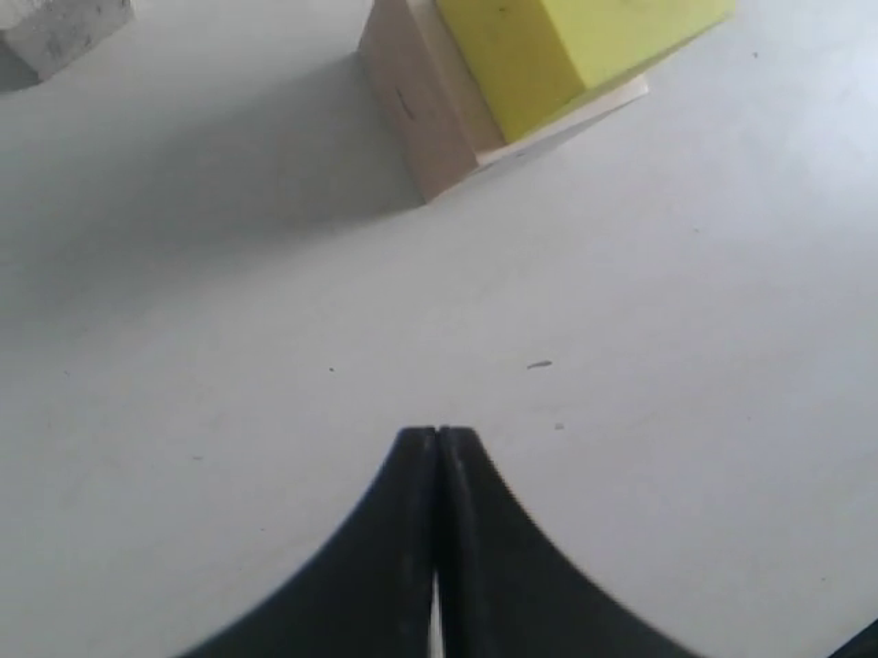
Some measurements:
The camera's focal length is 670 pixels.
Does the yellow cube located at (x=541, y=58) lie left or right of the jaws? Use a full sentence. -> The side of the gripper that the yellow cube located at (x=541, y=58) is on is the right.
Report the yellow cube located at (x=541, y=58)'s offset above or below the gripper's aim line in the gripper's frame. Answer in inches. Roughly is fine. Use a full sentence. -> In gripper coordinates, the vertical correction needed to align with the yellow cube located at (x=541, y=58) is 3 inches up.
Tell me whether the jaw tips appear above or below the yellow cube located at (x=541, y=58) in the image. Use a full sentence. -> In the image, the jaw tips are below the yellow cube located at (x=541, y=58).
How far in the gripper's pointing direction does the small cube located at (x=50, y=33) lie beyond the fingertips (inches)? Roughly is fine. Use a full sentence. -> The small cube located at (x=50, y=33) lies ahead of the gripper tips, along the gripper axis, by 7 inches.
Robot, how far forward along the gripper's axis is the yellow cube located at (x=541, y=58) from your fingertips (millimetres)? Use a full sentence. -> The remaining forward travel before the fingers are even with the yellow cube located at (x=541, y=58) is 114 millimetres.
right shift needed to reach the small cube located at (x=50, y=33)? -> nope
